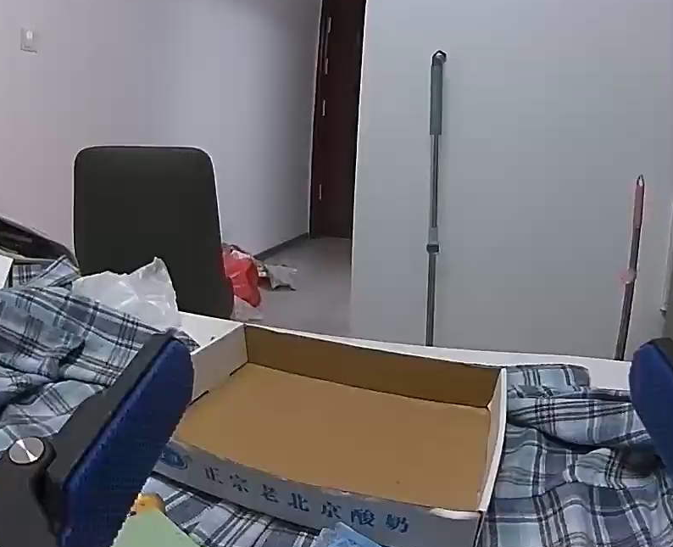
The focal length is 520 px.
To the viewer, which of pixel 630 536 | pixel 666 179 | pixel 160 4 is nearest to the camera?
pixel 630 536

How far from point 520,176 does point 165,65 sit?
1923 mm

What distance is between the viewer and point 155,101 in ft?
7.90

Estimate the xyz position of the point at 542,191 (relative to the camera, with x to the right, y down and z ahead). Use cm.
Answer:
(56.9, -21.9, 134.8)

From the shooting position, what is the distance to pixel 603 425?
1.104ft

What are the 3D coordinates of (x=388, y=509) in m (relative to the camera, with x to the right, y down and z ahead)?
(0.024, 0.127, 0.258)

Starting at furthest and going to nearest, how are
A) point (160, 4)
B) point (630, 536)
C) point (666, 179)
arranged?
point (160, 4), point (666, 179), point (630, 536)

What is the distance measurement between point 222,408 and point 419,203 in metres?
1.16

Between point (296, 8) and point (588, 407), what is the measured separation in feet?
12.94

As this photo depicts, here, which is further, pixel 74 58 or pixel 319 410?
pixel 74 58

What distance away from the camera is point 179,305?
1.25 meters

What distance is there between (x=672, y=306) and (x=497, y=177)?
0.63 metres

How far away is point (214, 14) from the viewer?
270.9 centimetres

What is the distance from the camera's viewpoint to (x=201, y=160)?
118.2cm

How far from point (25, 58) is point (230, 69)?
1583 millimetres

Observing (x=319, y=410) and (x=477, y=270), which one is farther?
(x=477, y=270)

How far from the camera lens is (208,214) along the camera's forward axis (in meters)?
1.24

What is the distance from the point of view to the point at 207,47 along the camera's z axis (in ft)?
8.90

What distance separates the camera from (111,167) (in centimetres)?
109.8

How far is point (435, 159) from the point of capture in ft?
4.67

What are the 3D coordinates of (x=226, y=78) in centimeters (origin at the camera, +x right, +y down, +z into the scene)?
(-69.6, -116.1, 298.0)

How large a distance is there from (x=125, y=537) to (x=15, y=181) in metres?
1.90
